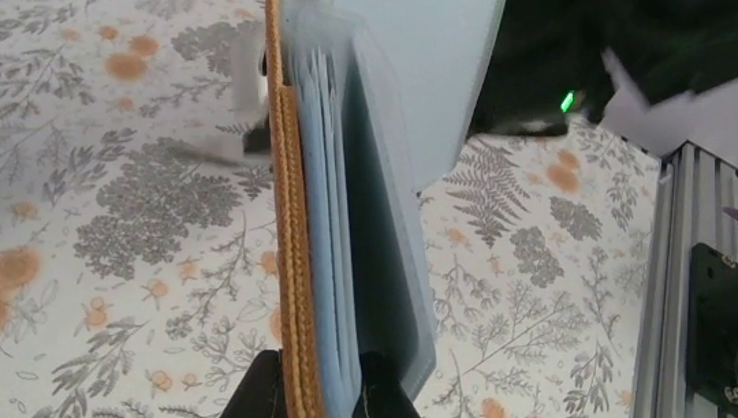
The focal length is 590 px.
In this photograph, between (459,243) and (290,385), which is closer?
(290,385)

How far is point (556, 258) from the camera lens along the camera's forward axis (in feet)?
1.98

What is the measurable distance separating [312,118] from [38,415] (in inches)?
13.67

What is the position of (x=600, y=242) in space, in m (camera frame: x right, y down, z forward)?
(0.239, 0.033, 0.644)

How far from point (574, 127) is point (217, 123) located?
18.14 inches

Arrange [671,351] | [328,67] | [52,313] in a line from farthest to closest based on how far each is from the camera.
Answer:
[671,351] → [52,313] → [328,67]

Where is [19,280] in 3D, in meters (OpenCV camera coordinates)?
(-0.239, 0.049, 0.385)

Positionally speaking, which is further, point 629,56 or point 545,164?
point 545,164

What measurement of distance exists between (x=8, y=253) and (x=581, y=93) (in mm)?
378

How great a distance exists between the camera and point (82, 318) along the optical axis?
0.39m

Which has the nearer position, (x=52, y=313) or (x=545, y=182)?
(x=52, y=313)

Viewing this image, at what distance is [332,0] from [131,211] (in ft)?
1.30

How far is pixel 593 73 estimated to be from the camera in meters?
0.28

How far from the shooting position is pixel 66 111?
19.21 inches

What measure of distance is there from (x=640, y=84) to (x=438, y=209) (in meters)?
0.32

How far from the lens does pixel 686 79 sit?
10.50 inches

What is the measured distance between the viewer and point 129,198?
0.46m

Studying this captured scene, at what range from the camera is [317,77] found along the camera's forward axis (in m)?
0.09

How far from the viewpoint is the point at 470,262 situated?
55.5 centimetres

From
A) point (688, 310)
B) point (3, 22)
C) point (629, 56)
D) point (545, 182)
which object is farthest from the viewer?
point (545, 182)

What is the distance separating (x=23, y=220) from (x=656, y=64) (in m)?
0.41

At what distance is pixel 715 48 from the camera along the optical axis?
9.99 inches

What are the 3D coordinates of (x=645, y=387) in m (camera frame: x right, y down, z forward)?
(0.235, 0.152, 0.541)
